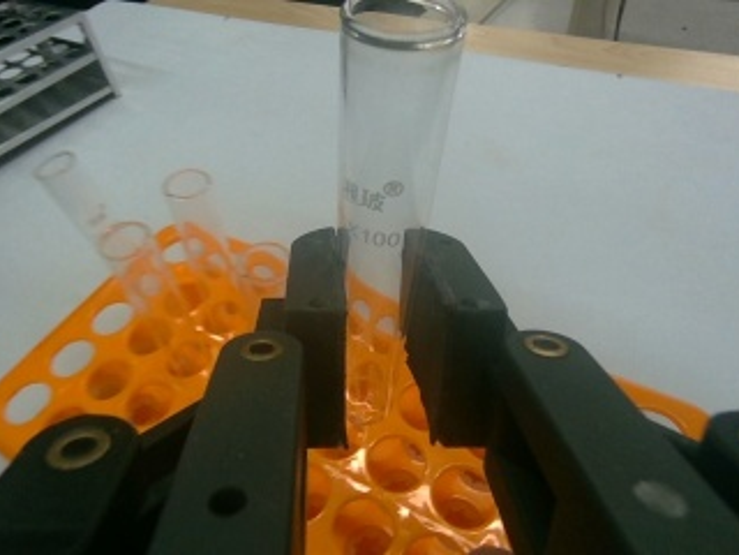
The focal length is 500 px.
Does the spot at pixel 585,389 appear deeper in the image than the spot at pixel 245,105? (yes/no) no
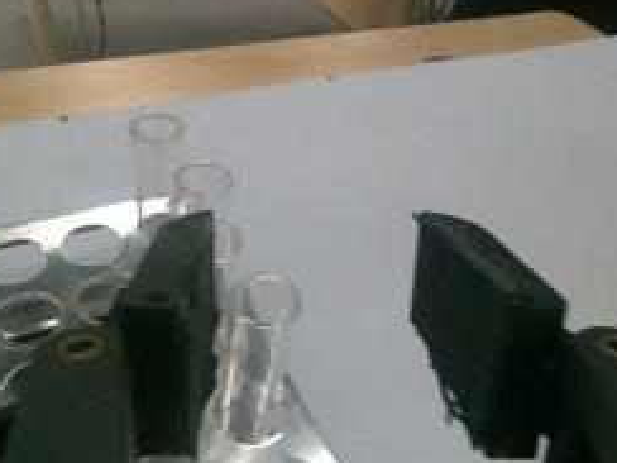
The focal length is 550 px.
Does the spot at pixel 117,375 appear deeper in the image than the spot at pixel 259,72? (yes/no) no
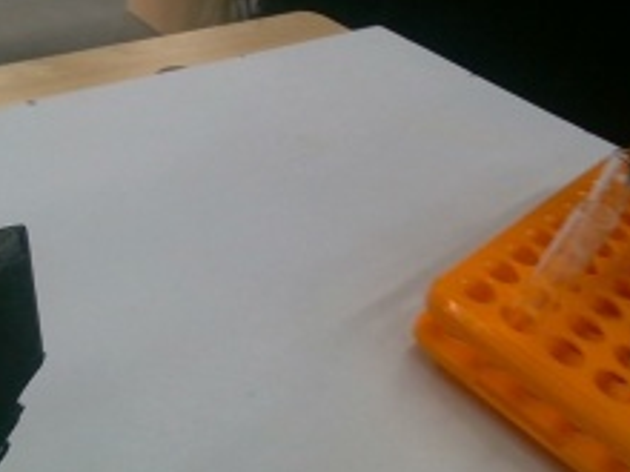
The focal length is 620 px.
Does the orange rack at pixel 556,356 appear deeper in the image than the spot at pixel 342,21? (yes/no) no
